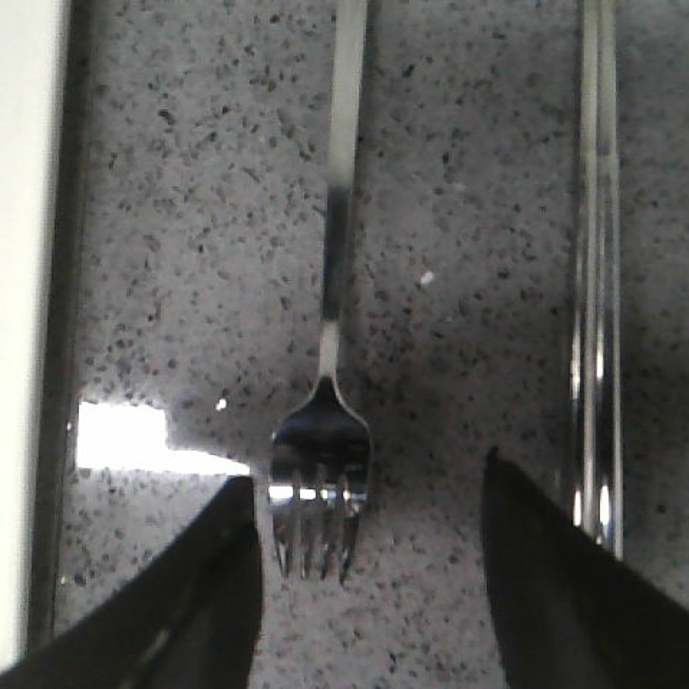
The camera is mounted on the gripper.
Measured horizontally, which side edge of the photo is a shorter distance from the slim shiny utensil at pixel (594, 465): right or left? right
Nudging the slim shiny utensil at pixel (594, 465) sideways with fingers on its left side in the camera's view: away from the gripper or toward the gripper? away from the gripper
